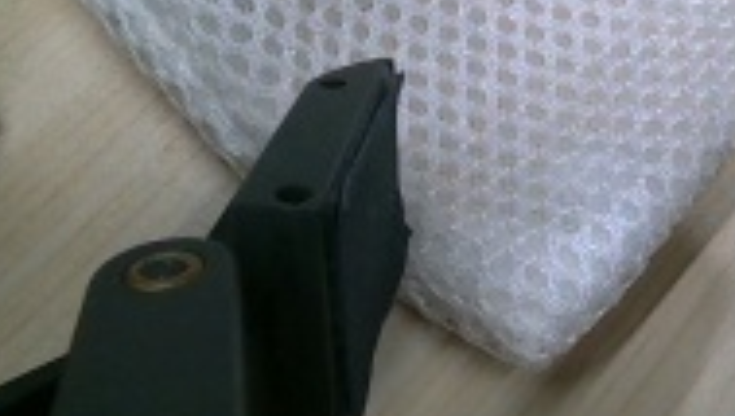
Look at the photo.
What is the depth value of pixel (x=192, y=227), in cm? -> 11.6
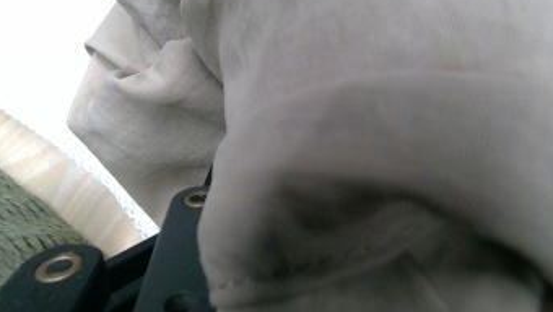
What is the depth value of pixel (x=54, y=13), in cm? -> 23.7
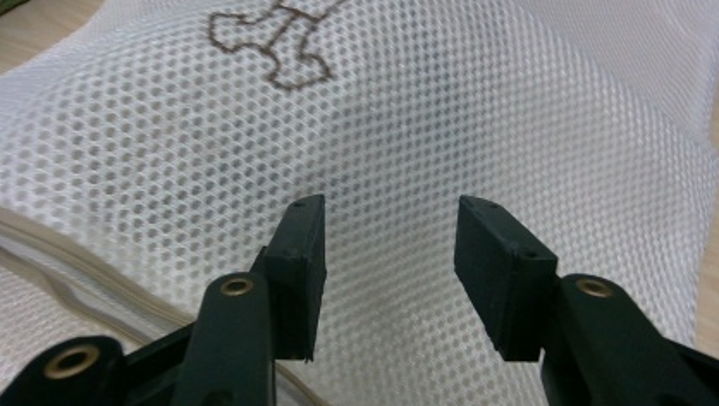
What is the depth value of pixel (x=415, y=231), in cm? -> 14.6
